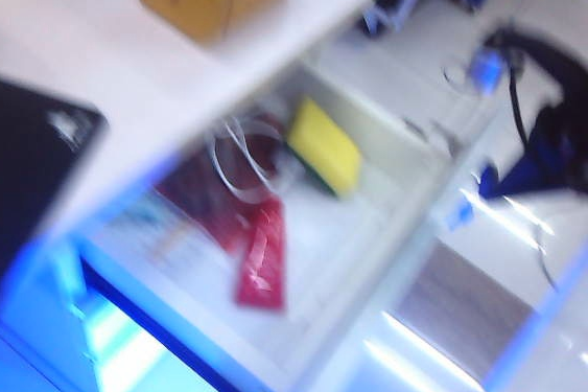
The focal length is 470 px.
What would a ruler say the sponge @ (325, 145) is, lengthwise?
Around 10.8 centimetres.
